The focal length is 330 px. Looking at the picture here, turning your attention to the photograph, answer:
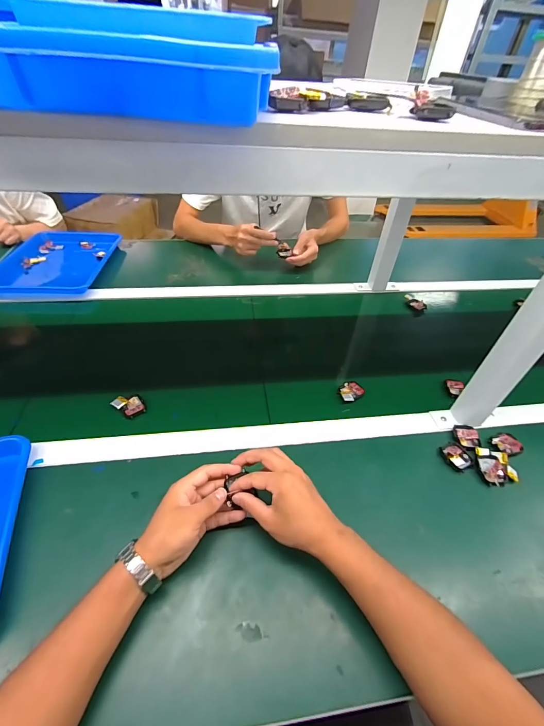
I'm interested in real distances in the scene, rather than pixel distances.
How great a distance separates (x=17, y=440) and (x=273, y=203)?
90.3 cm

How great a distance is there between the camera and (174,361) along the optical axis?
1359mm

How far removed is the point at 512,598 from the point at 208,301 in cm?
111.7

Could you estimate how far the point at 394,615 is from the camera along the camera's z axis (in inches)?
12.59

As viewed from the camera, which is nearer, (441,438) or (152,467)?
(152,467)

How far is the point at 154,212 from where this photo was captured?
7.537 ft

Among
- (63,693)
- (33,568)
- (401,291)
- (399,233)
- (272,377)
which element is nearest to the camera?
(63,693)

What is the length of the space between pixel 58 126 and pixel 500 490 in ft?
2.16

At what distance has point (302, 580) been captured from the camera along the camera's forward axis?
0.40 m

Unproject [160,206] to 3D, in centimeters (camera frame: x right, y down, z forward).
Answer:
(-78.1, -109.5, 231.0)

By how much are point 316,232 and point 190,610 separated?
88.3 centimetres

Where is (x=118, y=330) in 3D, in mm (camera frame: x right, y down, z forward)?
(-587, -123, 1262)

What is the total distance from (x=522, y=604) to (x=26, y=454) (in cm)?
66.4

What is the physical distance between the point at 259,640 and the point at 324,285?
0.73m

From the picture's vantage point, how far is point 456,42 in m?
0.55

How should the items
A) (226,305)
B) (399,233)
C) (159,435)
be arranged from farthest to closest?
1. (226,305)
2. (399,233)
3. (159,435)

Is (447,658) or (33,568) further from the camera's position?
(33,568)

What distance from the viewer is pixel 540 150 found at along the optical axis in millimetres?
299

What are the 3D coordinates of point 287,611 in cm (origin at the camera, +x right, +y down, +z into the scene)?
(1.7, 28.3, 37.5)

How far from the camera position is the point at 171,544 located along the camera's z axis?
0.35 meters

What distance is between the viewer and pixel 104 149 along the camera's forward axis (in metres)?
0.27

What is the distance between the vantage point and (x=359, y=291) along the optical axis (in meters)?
0.85
